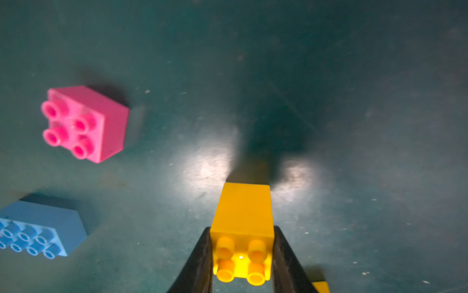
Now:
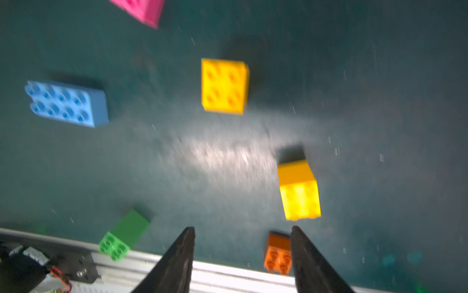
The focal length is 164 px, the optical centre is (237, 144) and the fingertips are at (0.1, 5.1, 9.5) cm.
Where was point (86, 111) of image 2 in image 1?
[56, 244]
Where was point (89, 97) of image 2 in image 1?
[56, 230]
